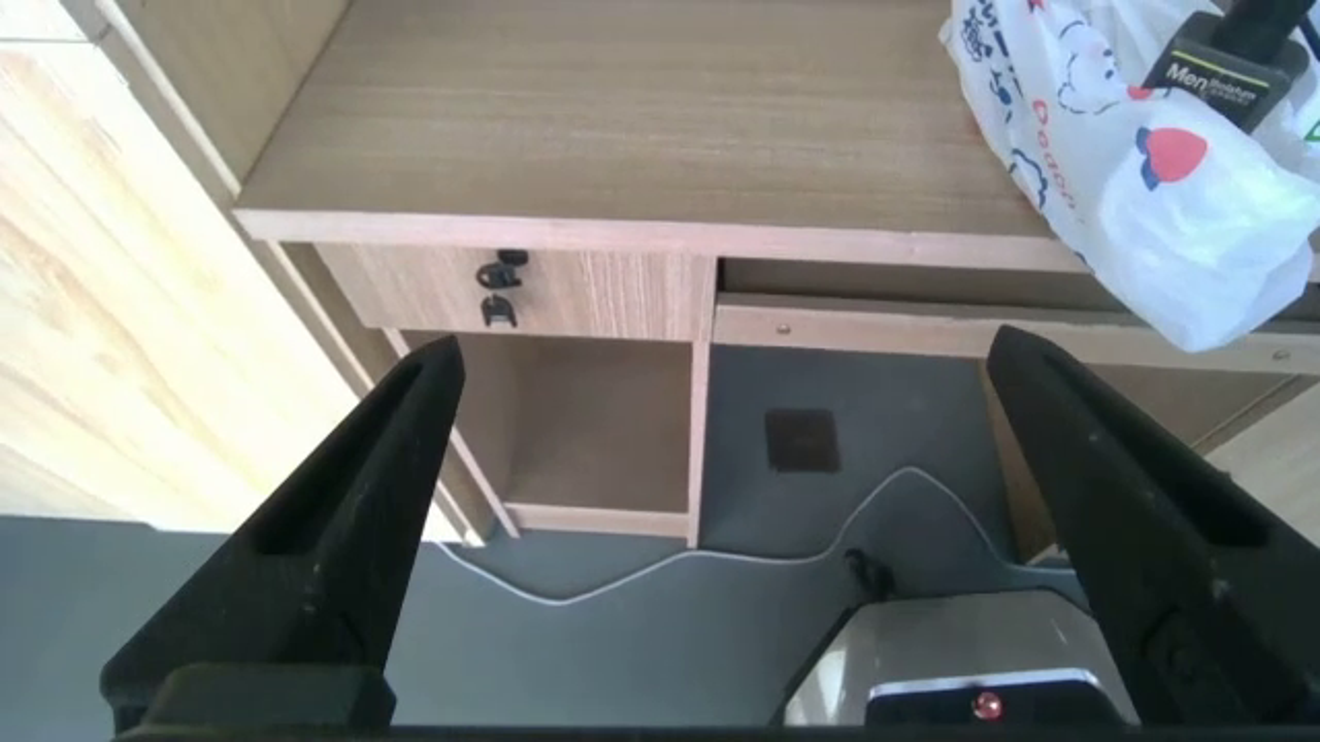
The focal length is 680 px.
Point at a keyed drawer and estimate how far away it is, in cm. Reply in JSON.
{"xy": [419, 287], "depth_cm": 50.1}
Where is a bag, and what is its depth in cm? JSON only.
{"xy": [1180, 207], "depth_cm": 32.8}
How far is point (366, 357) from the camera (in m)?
0.59
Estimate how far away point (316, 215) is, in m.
0.43
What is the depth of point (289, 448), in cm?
70.1
